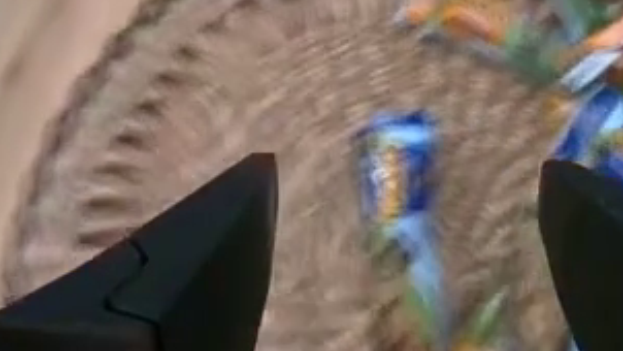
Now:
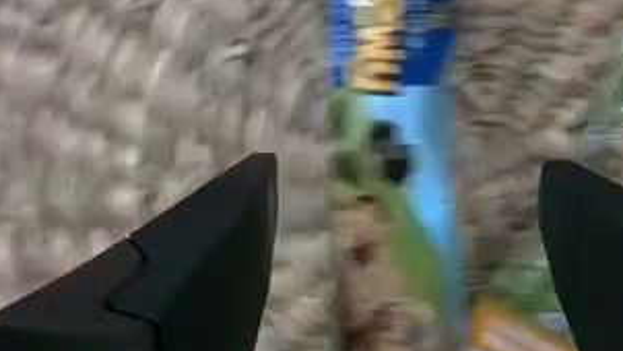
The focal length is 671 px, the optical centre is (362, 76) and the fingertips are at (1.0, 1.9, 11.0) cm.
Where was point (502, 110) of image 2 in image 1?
[460, 236]
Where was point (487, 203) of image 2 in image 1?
[458, 288]
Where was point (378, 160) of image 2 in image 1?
[395, 256]
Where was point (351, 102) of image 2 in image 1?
[377, 231]
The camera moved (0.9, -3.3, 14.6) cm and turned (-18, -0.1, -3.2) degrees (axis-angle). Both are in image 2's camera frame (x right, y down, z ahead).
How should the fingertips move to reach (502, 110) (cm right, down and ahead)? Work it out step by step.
Match in image 1: (460, 236)
Lens distortion: small
Without the rotation = (460, 236) rotated by (18, 0.1, 3.2) degrees = (456, 27)
Disparity in y = 27 - 110 = -83 px
Pixels from centre = 27 - 76 = -49 px
Depth = (focal length · move down - pixels from centre · move ahead) / disparity = (671 · (-3.3) - (-49) · 14.6) / (-83) = (-2214.3 - (-715.4)) / (-83) = -1498.9 / (-83) = 18.1 cm
Right of the camera = (x - centre x) · depth / focal length = (502 - 362) · 18.1 / 671 = 3.8 cm
Down from the camera = (y - centre y) · depth / focal length = (110 - 76) · 18.1 / 671 = 0.9 cm
From the fingertips = (right, down, depth) - fingertips = (3.8, 0.9, 18.1) - (1.0, 1.9, 11.0) = (2.8, -1.0, 7.1) cm
Is that point where the fingertips would close? no
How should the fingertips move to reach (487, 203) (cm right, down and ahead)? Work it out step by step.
Match in image 1: (458, 288)
Lens distortion: small
Without the rotation = (458, 288) rotated by (18, 0.1, 3.2) degrees = (449, 75)
Disparity in y = 75 - 203 = -128 px
Pixels from centre = 75 - 76 = -1 px
Depth = (focal length · move down - pixels from centre · move ahead) / disparity = (671 · (-3.3) - (-1) · 14.6) / (-128) = (-2214.3 - (-14.6)) / (-128) = -2199.7 / (-128) = 17.2 cm
Right of the camera = (x - centre x) · depth / focal length = (487 - 362) · 17.2 / 671 = 3.2 cm
Down from the camera = (y - centre y) · depth / focal length = (203 - 76) · 17.2 / 671 = 3.3 cm
From the fingertips = (right, down, depth) - fingertips = (3.2, 3.3, 17.2) - (1.0, 1.9, 11.0) = (2.2, 1.4, 6.2) cm
Is that point where the fingertips would close? no
